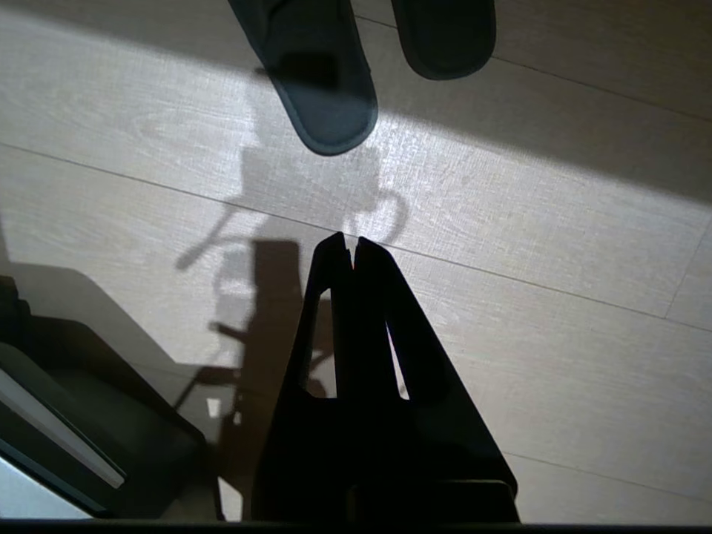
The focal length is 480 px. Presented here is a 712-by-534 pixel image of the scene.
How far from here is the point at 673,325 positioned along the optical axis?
1.766ft

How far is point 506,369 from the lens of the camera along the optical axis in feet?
1.75

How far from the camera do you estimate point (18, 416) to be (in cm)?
27.5

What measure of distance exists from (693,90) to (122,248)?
57.4 centimetres

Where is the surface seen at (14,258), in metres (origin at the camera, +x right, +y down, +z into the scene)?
(-0.351, -0.009, 0.458)

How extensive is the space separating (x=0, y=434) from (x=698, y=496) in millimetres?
721

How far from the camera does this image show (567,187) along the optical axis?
0.49m

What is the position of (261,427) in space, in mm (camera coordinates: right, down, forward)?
(-108, 182, 533)

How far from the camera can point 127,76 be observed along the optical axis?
1.403 feet

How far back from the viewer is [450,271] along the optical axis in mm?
501

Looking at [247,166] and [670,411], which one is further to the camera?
[670,411]

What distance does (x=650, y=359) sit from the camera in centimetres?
54.6

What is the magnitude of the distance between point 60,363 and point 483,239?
1.535ft

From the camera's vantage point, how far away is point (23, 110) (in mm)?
426

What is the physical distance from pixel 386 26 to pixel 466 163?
0.15m

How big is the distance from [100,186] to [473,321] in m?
0.41

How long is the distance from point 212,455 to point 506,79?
0.50 meters

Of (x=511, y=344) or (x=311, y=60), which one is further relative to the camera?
(x=511, y=344)

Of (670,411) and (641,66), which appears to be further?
(670,411)

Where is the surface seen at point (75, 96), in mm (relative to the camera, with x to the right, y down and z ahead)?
(-265, -161, 427)

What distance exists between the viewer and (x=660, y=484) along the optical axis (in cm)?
59.0
